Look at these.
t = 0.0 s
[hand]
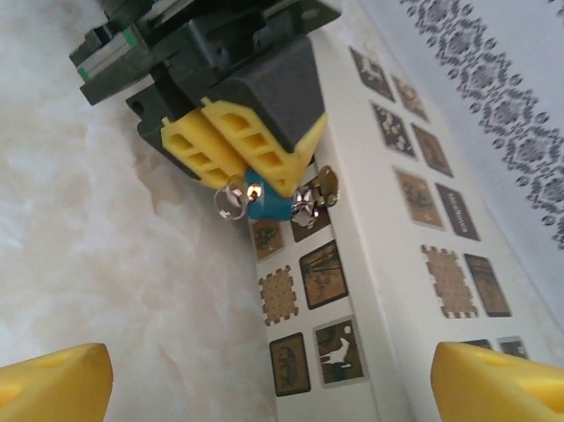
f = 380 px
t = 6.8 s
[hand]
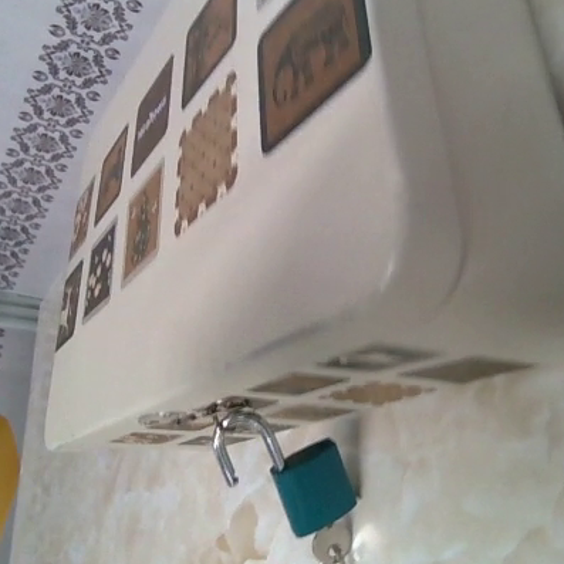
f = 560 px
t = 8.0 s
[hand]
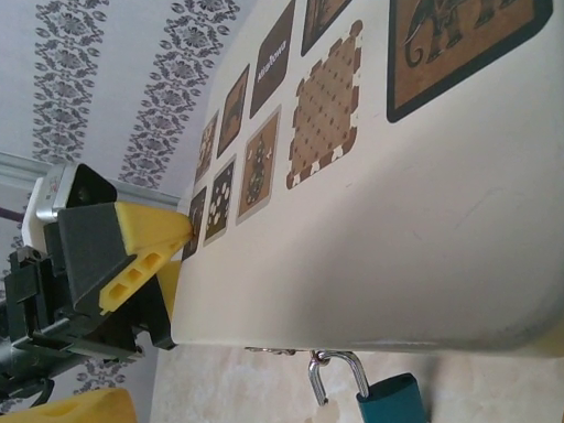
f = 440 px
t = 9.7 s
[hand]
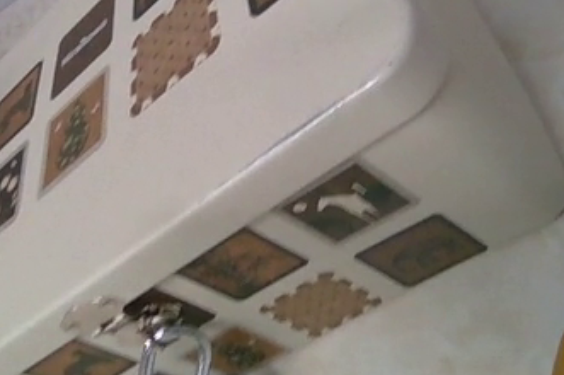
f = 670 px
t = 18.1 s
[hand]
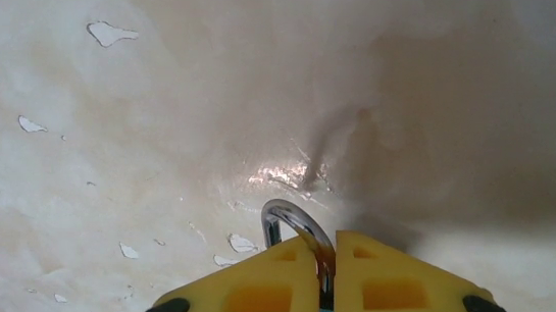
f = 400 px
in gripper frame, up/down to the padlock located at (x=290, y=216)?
0.8 cm up
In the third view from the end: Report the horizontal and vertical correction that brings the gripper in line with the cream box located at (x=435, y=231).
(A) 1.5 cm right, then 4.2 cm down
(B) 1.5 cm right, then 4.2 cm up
(B) 1.5 cm right, then 4.2 cm up
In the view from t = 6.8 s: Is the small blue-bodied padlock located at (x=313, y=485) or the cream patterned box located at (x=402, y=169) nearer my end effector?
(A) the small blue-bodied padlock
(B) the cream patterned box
(B) the cream patterned box
